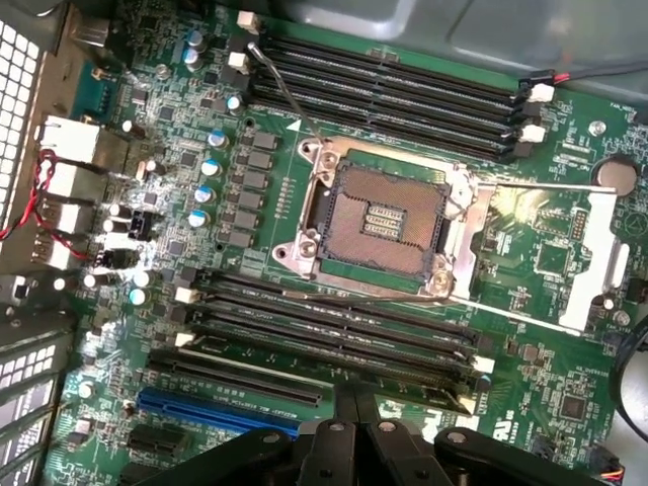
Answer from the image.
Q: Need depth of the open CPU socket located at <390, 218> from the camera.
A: ~209 mm.
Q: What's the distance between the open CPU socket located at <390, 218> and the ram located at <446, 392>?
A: ~92 mm.
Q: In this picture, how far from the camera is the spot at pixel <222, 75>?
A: ~201 mm.
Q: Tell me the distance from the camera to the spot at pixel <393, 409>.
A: ~208 mm.
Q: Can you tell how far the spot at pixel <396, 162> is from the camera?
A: ~208 mm.
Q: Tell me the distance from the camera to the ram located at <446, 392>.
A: ~199 mm.
